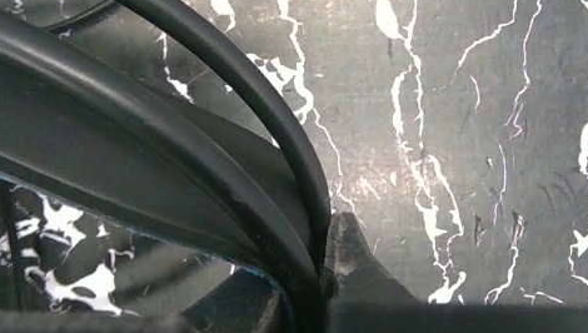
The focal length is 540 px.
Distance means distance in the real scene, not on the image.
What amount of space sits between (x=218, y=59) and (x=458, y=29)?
0.163 metres

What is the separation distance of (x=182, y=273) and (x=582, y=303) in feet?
0.684

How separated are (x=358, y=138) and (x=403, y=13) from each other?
58 millimetres

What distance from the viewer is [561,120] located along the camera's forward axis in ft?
0.828

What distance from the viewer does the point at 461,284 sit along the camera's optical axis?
10.48 inches

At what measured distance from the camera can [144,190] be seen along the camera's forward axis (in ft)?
0.285

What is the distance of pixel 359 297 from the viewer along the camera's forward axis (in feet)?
0.278

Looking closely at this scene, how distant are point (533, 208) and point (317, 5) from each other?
0.477 feet

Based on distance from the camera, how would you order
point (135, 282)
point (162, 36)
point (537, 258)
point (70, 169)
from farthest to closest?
point (537, 258), point (135, 282), point (162, 36), point (70, 169)

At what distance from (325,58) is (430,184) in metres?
0.077

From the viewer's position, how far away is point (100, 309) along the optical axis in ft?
0.810

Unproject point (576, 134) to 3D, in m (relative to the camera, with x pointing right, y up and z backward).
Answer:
(0.140, 0.016, -0.255)

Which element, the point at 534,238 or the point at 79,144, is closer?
the point at 79,144

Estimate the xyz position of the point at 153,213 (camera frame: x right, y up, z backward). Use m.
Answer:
(-0.022, -0.007, -0.087)

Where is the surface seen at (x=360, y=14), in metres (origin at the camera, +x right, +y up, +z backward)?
(0.029, 0.065, -0.230)

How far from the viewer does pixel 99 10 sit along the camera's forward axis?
217 millimetres

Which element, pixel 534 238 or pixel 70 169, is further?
pixel 534 238

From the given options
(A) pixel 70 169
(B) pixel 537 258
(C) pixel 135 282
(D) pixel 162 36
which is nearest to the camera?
(A) pixel 70 169

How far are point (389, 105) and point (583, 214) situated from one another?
0.396 ft

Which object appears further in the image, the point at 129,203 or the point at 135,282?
the point at 135,282

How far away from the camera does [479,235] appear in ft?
0.858

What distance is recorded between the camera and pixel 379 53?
0.235m

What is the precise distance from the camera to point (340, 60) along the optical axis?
0.234 metres
